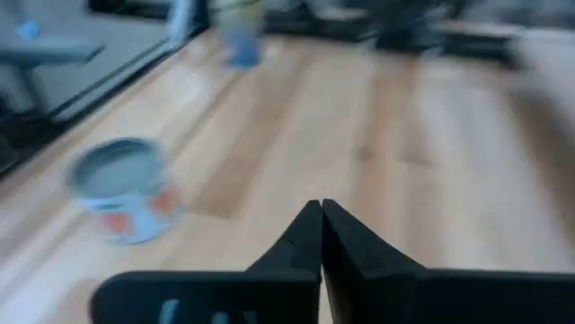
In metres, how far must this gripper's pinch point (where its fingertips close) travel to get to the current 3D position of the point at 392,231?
0.16

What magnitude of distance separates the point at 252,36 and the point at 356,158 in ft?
0.85

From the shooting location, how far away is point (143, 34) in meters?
0.54

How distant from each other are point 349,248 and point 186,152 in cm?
27.8

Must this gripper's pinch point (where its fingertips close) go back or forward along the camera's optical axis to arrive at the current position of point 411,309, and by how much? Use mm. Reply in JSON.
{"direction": "back", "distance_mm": 69}

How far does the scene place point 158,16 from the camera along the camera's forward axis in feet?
1.95

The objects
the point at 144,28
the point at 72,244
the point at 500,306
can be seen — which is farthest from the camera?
the point at 144,28

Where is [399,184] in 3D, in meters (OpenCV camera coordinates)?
(0.106, 0.021, 0.283)

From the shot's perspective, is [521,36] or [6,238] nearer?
[6,238]

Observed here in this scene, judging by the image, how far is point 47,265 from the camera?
0.22 m

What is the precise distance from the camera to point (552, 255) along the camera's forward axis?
22.9 cm

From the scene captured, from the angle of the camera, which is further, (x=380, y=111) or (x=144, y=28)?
(x=144, y=28)

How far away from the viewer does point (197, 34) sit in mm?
552

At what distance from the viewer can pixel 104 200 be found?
7.84 inches

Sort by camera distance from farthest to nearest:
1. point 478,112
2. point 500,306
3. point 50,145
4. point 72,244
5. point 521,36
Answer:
point 521,36 > point 478,112 > point 50,145 > point 72,244 > point 500,306

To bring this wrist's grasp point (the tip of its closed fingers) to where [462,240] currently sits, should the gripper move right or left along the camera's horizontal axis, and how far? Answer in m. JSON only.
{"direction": "right", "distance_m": 0.131}

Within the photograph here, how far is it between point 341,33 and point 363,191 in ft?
1.18

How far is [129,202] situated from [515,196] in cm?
33.4

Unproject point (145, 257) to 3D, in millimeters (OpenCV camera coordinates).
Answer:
(-113, 74, 226)

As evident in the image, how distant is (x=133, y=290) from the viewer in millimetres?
35

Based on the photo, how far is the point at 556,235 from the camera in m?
0.24

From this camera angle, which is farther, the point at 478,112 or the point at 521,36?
the point at 521,36

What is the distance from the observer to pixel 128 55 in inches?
18.82

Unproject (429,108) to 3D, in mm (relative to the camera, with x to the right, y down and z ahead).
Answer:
(181, -72, 379)

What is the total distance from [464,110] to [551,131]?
9.6 centimetres

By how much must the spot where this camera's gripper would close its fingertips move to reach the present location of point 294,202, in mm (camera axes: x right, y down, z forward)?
(-7, 17, 157)

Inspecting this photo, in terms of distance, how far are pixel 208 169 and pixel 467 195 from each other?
0.25 metres
